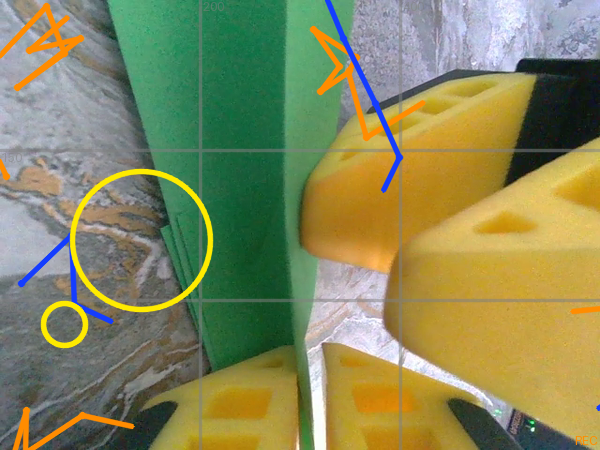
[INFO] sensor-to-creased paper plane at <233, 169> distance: 2.9 in
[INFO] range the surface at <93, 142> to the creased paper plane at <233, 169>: 1.0 in
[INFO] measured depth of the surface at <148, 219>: 2.8 in
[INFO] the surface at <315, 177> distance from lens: 2.8 in
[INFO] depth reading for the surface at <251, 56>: 2.7 in
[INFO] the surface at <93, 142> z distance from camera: 2.4 in
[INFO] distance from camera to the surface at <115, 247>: 2.6 in
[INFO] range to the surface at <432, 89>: 3.7 in
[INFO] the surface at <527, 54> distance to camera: 14.2 in
